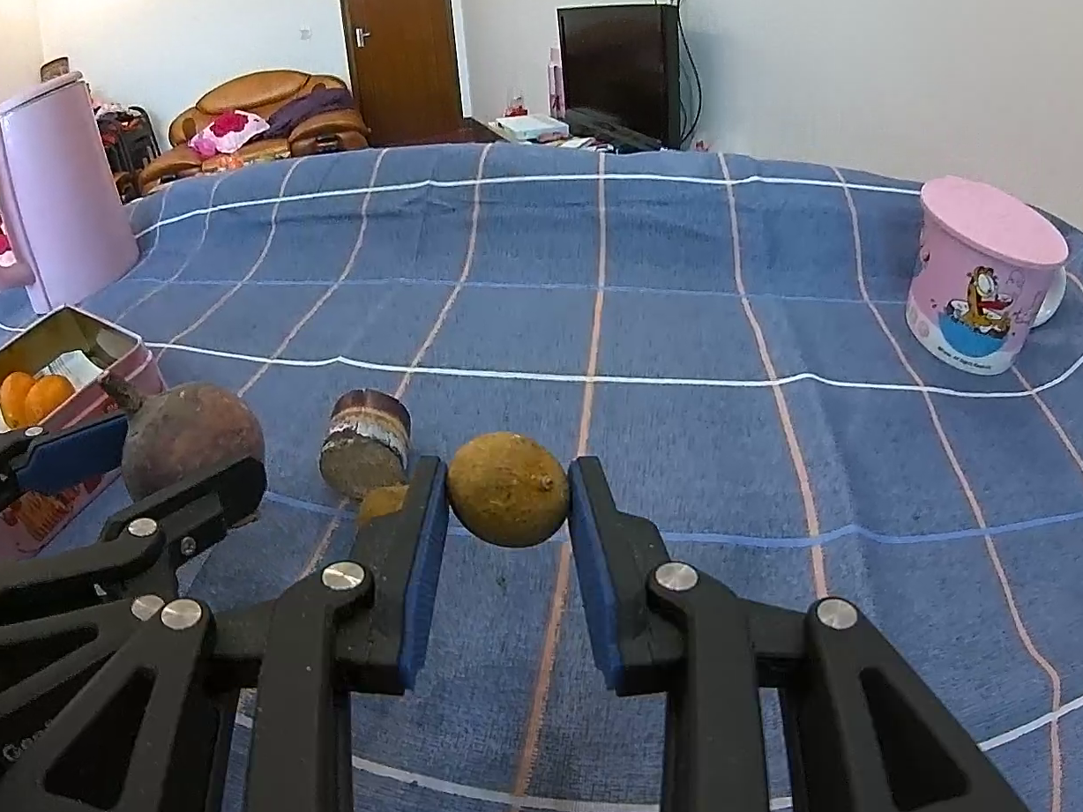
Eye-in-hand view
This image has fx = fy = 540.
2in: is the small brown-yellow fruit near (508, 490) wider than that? Nope
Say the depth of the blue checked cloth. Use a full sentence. From the lens, the blue checked cloth is about 11.4in away.
